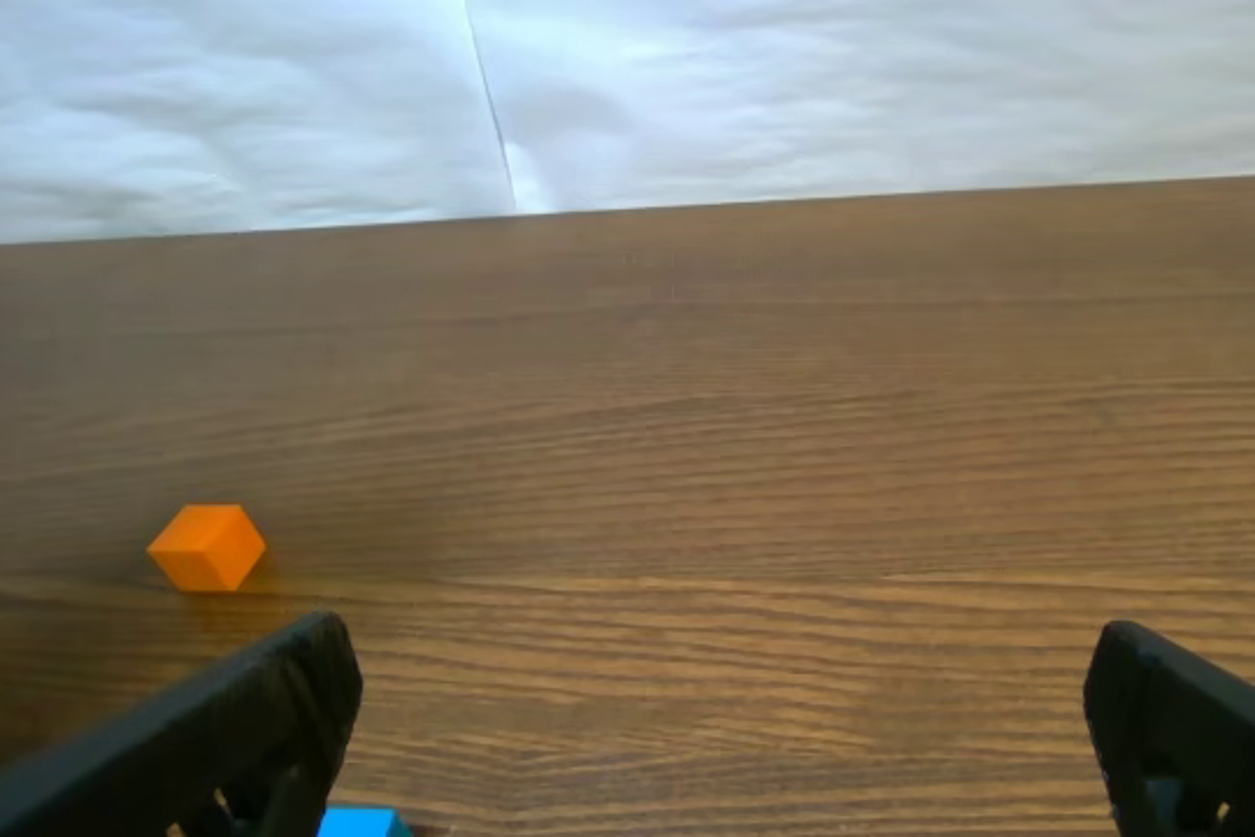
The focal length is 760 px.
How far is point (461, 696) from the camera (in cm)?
27.0
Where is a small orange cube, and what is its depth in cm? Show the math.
Position in the image: (205, 549)
Edges: (174, 584), (245, 513)
Size in the image = sqrt((245 - 174)^2 + (584 - 513)^2) = 100 px
Physical size ≈ 4.0 cm
Distance from the camera = focal length * physical size / size in the image = 760 * 4.0 / 100 = 30.4 cm
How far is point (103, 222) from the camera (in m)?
0.659
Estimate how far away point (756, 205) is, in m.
0.594
